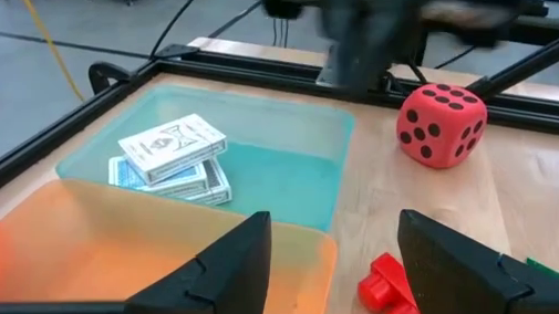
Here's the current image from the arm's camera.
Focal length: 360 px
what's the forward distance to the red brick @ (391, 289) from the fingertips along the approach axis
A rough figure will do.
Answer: The red brick @ (391, 289) is 132 mm ahead.
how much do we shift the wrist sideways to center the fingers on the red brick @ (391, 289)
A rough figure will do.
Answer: Just about 61 mm right.
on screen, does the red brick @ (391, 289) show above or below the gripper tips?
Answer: The red brick @ (391, 289) appears below the gripper tips in the image.
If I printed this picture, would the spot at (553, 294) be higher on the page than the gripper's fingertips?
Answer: No.
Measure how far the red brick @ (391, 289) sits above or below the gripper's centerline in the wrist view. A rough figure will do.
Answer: 135 mm down relative to the gripper axis.
